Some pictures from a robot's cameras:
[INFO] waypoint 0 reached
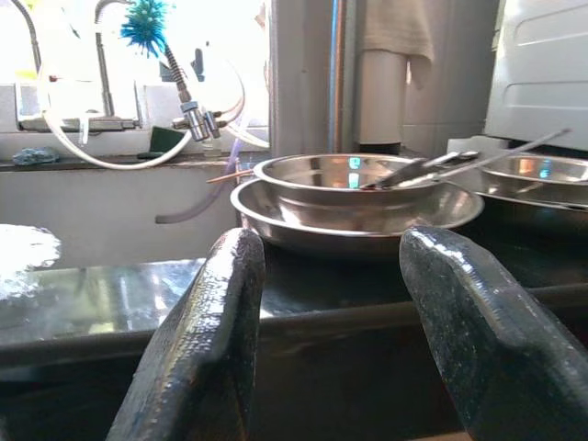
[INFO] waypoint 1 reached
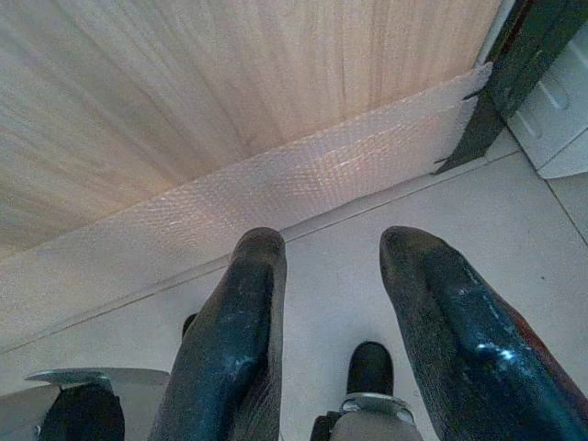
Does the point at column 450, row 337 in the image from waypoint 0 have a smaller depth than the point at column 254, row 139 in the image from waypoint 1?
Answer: Yes.
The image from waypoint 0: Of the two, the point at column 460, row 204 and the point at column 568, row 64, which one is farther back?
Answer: The point at column 568, row 64.
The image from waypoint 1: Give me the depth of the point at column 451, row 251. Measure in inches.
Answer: 3.0 inches.
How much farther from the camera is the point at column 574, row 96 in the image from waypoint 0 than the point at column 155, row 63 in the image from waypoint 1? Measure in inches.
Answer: 7.2 inches.
